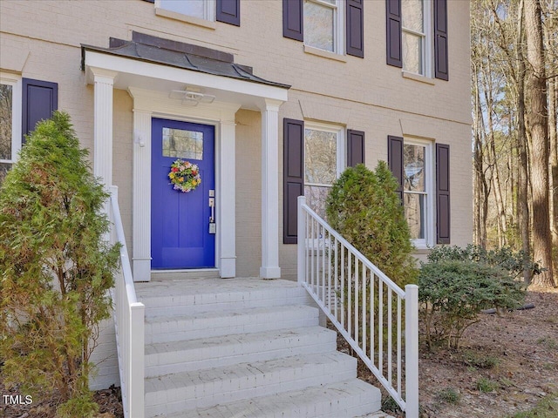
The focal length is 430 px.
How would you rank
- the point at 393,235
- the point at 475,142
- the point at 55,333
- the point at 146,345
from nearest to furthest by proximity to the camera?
the point at 55,333 → the point at 146,345 → the point at 393,235 → the point at 475,142

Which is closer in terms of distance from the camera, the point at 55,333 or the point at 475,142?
the point at 55,333

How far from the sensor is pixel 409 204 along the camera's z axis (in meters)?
7.30

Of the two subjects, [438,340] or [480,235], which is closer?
[438,340]

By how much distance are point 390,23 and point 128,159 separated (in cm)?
475

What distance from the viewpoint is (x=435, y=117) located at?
748 cm

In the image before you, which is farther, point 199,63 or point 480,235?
point 480,235

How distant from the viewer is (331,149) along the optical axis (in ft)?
21.3

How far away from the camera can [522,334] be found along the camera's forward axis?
235 inches

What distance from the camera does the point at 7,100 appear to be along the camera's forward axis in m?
4.43

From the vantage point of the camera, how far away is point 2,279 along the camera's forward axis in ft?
8.68

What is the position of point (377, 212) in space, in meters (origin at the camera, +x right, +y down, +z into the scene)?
(0.90, 0.04, 3.98)

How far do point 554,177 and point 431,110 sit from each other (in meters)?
6.60

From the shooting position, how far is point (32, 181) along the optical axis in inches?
109

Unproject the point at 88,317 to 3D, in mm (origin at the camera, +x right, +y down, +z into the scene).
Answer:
(-1296, 739, 2936)

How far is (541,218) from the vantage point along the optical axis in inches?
382

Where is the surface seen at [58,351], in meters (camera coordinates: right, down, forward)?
(-1.44, 0.93, 2.83)

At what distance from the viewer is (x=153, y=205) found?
5070 millimetres

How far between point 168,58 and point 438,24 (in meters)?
5.15

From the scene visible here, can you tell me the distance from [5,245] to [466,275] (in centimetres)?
419

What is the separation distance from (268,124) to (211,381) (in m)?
3.06

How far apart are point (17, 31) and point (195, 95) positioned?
186 cm

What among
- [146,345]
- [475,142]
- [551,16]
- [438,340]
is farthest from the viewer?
[475,142]
